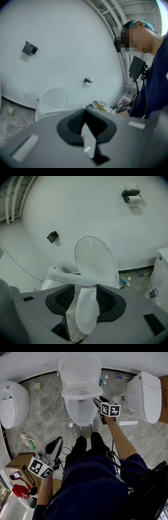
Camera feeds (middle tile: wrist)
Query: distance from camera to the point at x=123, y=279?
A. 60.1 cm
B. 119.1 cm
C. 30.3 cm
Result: A. 60.1 cm
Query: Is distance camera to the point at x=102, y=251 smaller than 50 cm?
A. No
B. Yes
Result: B. Yes
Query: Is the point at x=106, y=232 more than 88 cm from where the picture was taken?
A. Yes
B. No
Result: B. No
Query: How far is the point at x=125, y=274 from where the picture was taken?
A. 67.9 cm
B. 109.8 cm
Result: A. 67.9 cm
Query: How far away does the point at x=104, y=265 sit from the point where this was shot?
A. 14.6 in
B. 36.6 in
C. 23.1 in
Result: A. 14.6 in
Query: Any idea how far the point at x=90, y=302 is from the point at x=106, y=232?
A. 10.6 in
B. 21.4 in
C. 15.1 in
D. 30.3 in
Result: D. 30.3 in
